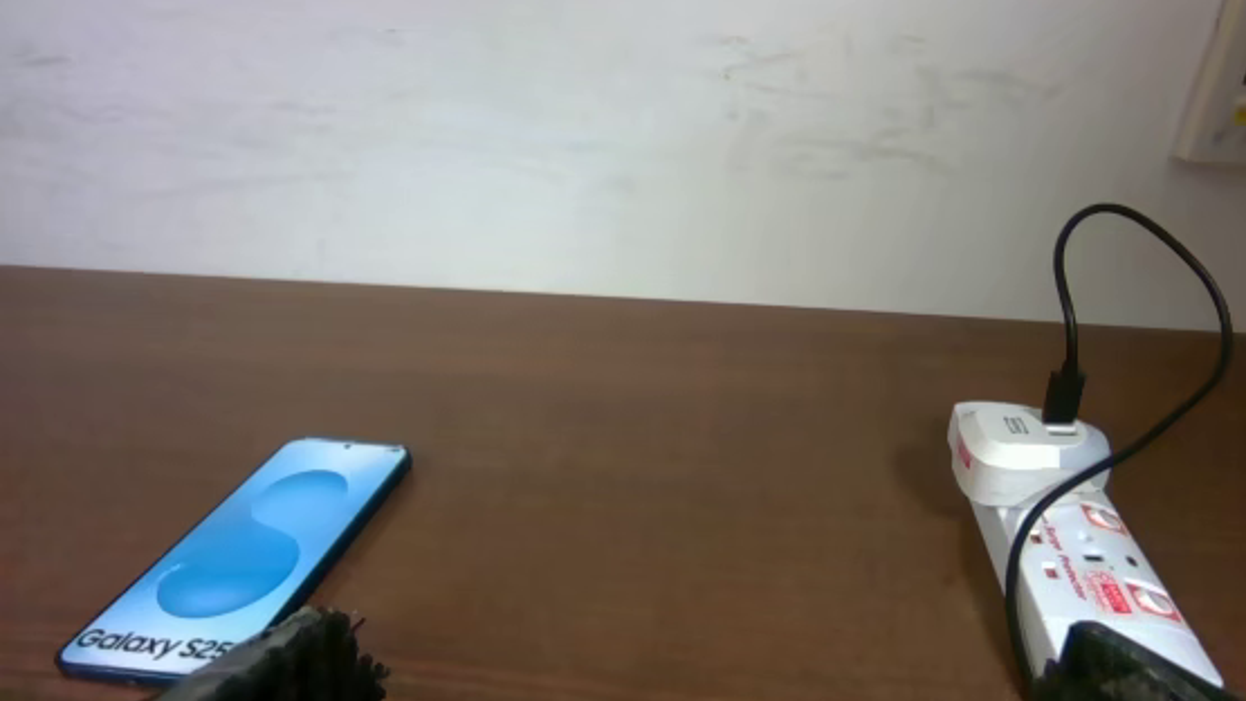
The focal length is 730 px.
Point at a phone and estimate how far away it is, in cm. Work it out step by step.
Position in the image: (241, 569)
Endpoints: (121, 680), (378, 444)
Apparent span = sqrt((378 - 121)^2 + (680 - 444)^2) = 349 px
Actual span: about 15.7 cm
Distance from the camera = focal length * actual span / apparent span = 730 * 15.7 / 349 = 32.8 cm
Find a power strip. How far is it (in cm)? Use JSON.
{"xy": [1089, 578], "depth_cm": 31.4}
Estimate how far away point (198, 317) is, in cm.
56.2
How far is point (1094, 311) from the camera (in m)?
0.616
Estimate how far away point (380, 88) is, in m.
0.556
